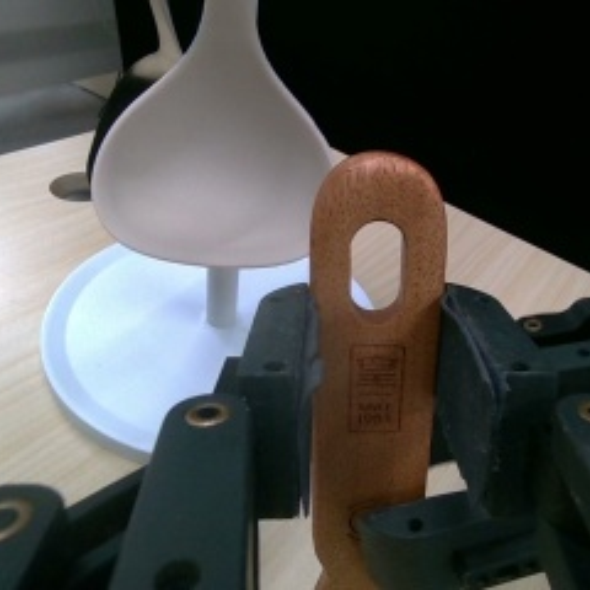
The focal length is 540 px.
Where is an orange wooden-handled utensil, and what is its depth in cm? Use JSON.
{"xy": [377, 342], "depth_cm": 9.3}
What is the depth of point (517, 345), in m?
0.074
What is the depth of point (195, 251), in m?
0.191
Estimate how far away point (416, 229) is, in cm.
9.5
